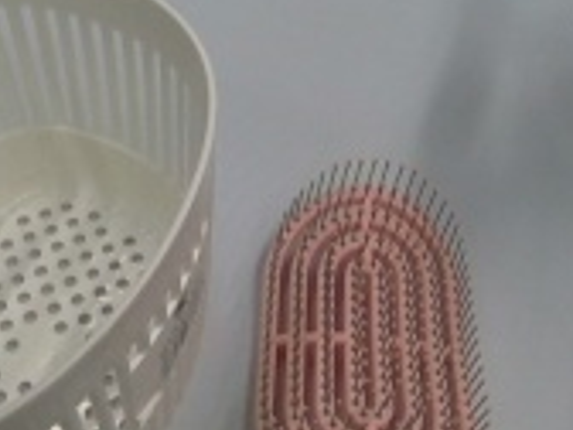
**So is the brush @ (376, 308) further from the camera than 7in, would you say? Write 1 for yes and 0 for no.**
1

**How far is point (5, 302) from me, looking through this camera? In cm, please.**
Looks like 25.8cm.

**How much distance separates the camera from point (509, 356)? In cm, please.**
About 26.6cm.

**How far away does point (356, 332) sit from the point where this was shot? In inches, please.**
Its depth is about 10.0in.

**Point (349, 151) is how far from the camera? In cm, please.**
Maybe 32.1cm.

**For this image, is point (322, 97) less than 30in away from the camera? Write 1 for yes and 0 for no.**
1

